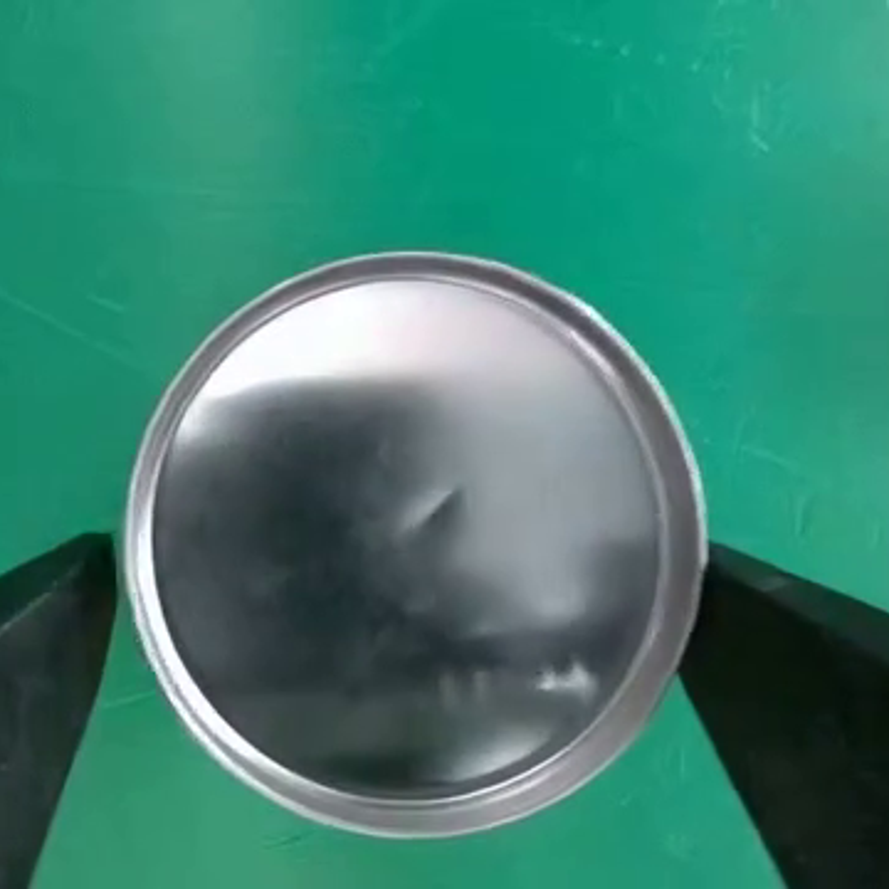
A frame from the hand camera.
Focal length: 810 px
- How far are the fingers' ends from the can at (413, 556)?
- about 0.008 m
